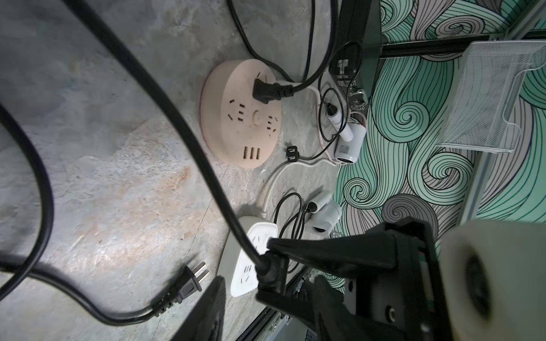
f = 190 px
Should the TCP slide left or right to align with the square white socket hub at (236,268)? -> It's left for the square white socket hub at (236,268).
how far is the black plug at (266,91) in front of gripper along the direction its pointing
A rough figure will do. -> Approx. 15 cm.
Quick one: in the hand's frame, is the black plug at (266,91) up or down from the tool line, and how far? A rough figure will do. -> The up/down offset of the black plug at (266,91) from the tool axis, in gripper coordinates, is 7 cm up.
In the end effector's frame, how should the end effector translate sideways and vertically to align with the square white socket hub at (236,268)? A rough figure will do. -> To center the square white socket hub at (236,268) on the tool axis, the gripper moves 4 cm left and 12 cm down.
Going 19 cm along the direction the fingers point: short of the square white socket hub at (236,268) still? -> No.
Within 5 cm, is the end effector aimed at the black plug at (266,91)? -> No.
